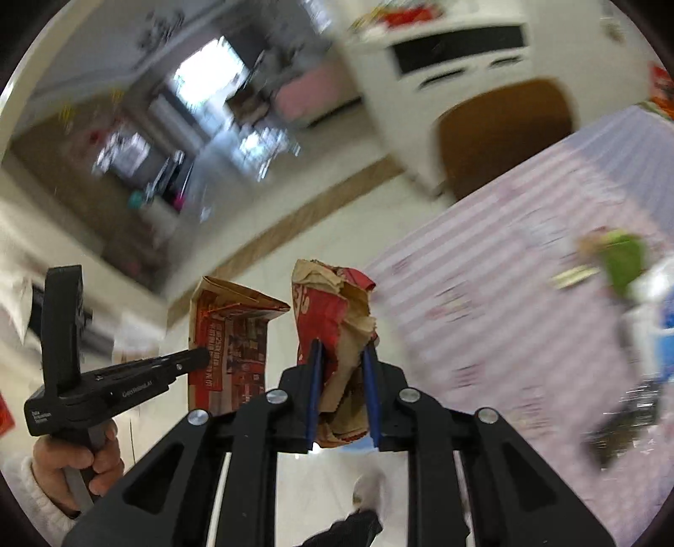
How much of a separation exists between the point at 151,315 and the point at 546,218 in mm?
2276

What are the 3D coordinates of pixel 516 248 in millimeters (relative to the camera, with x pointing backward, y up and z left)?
(-240, 37, -197)

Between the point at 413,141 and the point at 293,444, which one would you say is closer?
the point at 293,444

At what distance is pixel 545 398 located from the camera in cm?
15.9

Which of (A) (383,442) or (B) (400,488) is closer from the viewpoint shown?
(A) (383,442)

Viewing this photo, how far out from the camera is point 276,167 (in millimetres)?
2200

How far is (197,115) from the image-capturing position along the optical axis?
13.927 ft

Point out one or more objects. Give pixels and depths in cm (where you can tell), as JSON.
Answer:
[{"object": "blue-and-white box", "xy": [661, 320]}, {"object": "pink checked table", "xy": [485, 303], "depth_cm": 23.0}, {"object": "crumpled red paper bag", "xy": [333, 303], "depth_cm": 10.6}, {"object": "brown chair", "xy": [501, 135], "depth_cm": 32.6}, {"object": "green wrapper", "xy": [624, 261]}]

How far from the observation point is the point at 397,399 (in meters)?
0.07

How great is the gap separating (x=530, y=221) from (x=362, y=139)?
1.93 meters

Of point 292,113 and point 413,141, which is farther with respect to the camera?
point 292,113

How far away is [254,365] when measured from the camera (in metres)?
0.28

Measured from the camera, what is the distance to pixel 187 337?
1544 millimetres

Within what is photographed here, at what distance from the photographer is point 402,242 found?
306mm

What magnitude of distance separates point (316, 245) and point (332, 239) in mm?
99

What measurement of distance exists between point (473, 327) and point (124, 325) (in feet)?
7.25

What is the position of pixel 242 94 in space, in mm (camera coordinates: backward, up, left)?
(-2201, 2116, 1098)

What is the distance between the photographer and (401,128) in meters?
1.05
